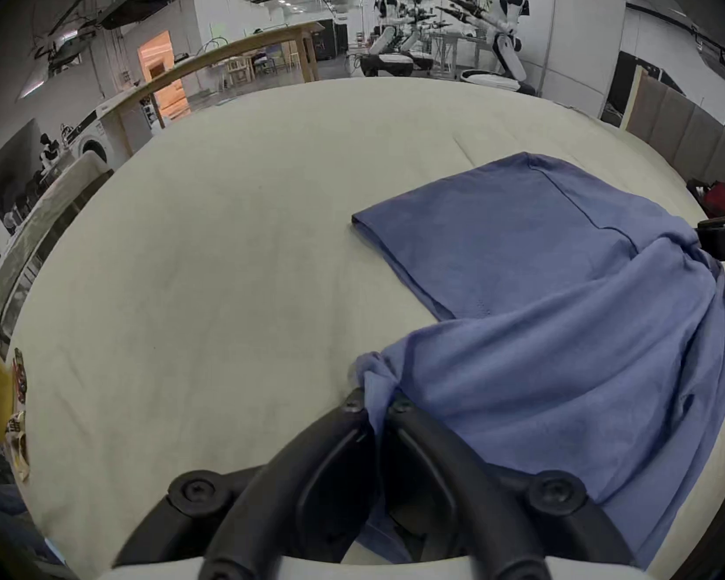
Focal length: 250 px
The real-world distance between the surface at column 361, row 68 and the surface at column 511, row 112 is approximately 330 centimeters.
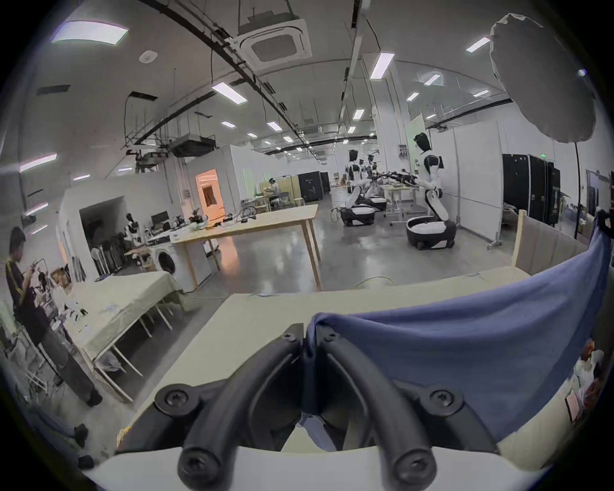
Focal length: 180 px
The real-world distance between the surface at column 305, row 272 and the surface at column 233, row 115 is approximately 793 centimeters.
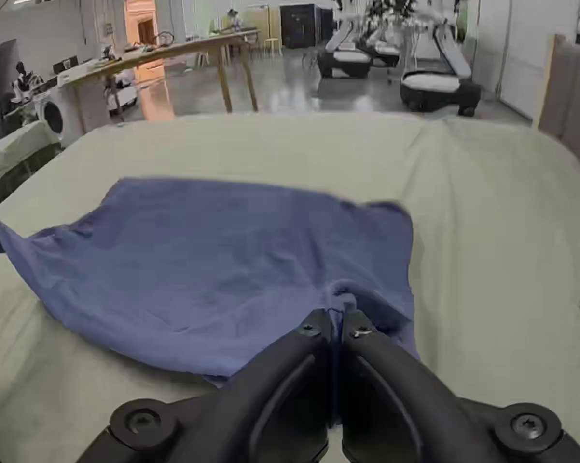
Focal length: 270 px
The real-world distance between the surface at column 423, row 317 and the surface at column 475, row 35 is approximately 408 centimeters.
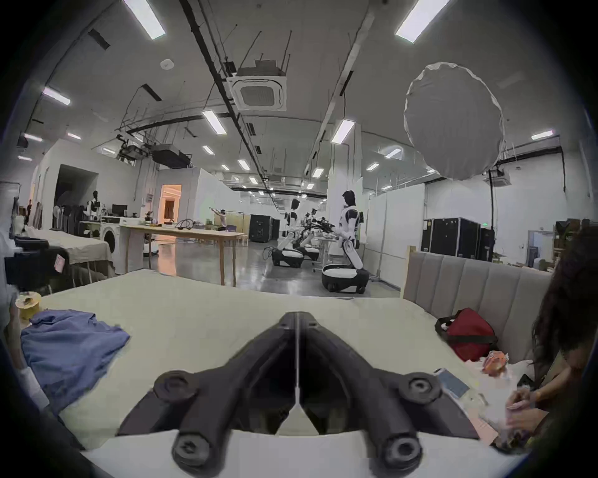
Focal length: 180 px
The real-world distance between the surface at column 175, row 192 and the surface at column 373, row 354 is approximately 863 centimeters.
